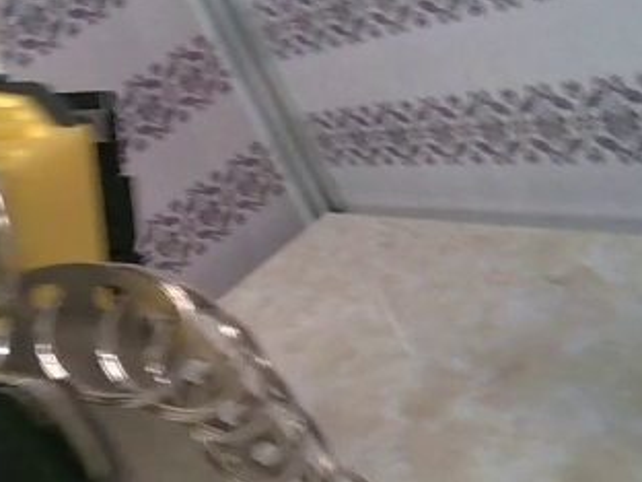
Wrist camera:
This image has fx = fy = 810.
<question>Range to point (233, 15)? Answer in centimeters.</question>
<answer>87.5</answer>
<question>Is point (11, 345) nearer to the point the photo was taken from than point (272, 27)?</question>
<answer>yes</answer>
<question>Is it point (509, 27) or point (196, 99) that's farther from the camera?</question>
<answer>point (196, 99)</answer>
<question>Guess how far point (373, 266) is from the lens. Answer in centimeters.</question>
<answer>76.1</answer>
<question>In the actual world, point (373, 266) is how far from point (11, 345)? Answer in centimeters.</question>
<answer>65.7</answer>
<question>How far back from the lens is point (89, 50)? Answer in centimeters.</question>
<answer>80.7</answer>
